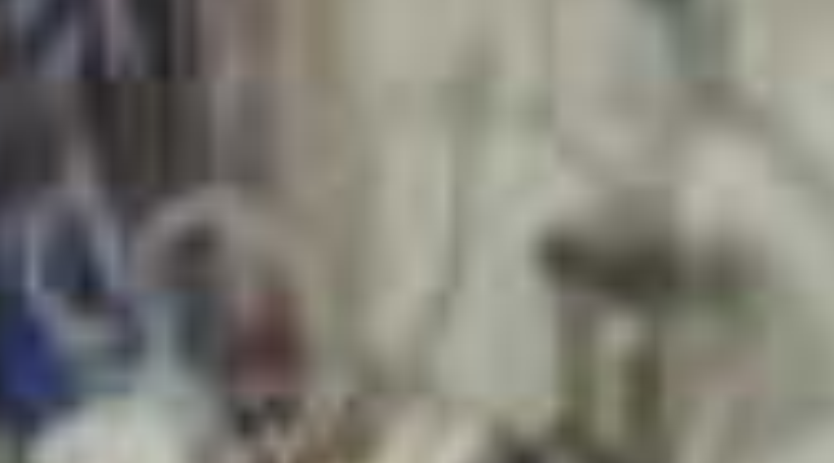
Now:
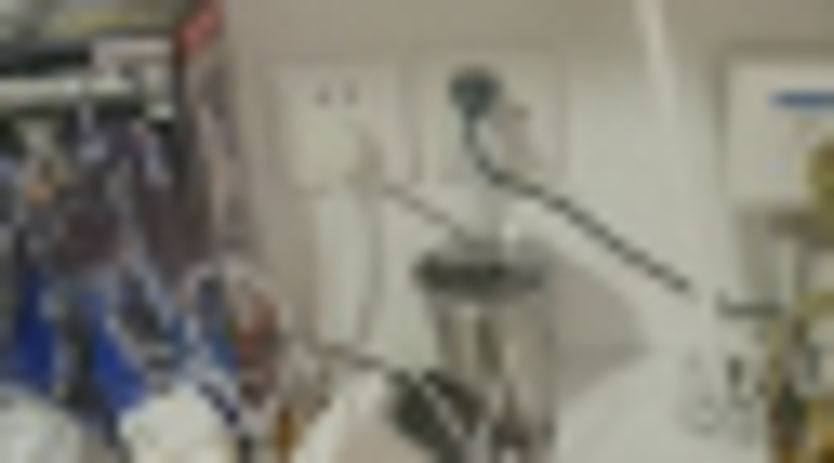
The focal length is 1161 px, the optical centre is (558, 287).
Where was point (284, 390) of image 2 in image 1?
[304, 430]
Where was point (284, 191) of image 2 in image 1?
[331, 103]
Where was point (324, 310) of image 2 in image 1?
[370, 303]
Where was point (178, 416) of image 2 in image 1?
[125, 446]
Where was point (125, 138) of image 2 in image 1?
out of view
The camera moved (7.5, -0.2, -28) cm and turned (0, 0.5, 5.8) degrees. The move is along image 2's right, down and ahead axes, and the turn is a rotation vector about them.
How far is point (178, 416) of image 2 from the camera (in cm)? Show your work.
Match in image 1: (125, 446)
Lens distortion: too large to triangulate
Depth ≈ 71.4 cm
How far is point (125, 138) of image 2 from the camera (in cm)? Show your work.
Match in image 1: out of view, so can't triangulate
Depth ≈ 65.4 cm
